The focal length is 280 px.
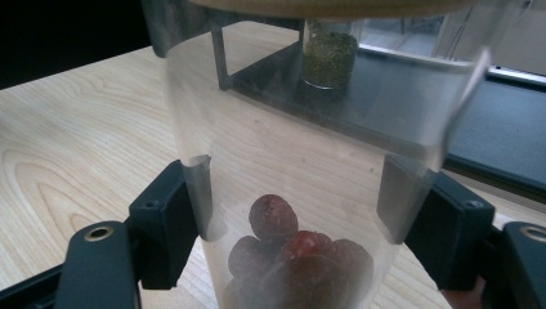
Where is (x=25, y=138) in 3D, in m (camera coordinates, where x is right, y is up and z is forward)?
(-0.223, 0.014, 0.251)

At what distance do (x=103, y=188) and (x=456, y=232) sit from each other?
0.214m

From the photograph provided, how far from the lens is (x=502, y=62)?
3.963ft

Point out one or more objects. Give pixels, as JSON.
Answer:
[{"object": "red fruit", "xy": [290, 254]}]

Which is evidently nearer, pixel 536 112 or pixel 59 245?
pixel 59 245

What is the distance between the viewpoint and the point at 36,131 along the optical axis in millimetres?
258

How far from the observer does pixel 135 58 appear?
1.358 feet

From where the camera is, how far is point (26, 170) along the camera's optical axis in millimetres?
217

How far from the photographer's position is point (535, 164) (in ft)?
0.682

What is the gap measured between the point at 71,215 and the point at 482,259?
0.708 feet

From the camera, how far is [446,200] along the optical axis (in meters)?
0.070

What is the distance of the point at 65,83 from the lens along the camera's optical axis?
1.131 feet

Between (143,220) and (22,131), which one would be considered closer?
(143,220)

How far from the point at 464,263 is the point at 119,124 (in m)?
0.286

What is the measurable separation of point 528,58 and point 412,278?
1.485m

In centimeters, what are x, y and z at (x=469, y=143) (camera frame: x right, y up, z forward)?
(16.2, 0.9, 22.8)

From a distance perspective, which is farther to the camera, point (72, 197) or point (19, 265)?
point (72, 197)

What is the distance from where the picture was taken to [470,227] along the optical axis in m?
0.066
